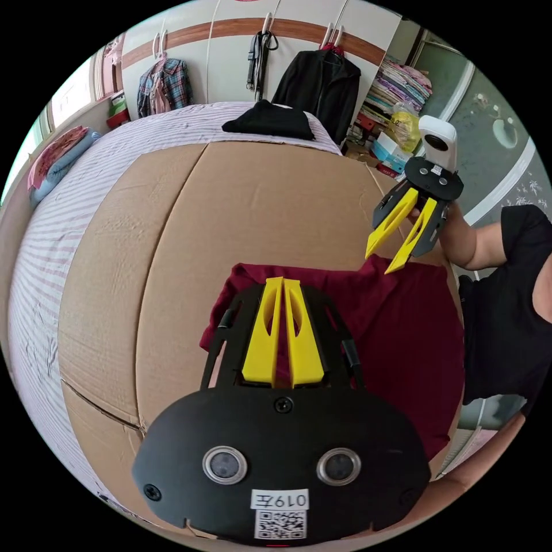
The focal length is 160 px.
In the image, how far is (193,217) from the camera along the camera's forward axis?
1.045 ft

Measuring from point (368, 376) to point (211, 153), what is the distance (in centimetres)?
74.6

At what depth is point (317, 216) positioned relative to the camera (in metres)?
0.36

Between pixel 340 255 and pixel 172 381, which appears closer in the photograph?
pixel 172 381

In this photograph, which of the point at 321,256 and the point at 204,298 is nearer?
the point at 204,298

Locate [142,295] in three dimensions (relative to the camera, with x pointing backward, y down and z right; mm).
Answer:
(-243, 30, -259)

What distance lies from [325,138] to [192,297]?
0.94 meters

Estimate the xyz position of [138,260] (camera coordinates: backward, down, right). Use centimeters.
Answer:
(-26.3, -4.1, -29.6)

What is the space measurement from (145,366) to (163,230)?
28.0cm

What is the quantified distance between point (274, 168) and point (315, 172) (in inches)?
5.05

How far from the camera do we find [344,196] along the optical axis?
41.1cm

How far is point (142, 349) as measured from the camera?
0.21 meters

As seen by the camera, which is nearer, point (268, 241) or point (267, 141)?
point (268, 241)

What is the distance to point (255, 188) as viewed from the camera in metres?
0.37

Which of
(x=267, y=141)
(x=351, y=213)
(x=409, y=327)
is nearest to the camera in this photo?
(x=409, y=327)

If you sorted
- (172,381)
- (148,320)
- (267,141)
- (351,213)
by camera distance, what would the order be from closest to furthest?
(172,381), (148,320), (351,213), (267,141)

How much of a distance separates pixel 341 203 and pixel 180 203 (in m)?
0.42

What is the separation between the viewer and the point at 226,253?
0.30 meters

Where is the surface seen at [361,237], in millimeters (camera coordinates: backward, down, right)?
(-362, -103, 205)

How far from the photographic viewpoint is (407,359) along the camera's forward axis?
260 millimetres

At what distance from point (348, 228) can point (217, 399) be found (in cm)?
40.9

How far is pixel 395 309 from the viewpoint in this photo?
297 millimetres

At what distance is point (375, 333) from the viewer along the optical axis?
0.27 m
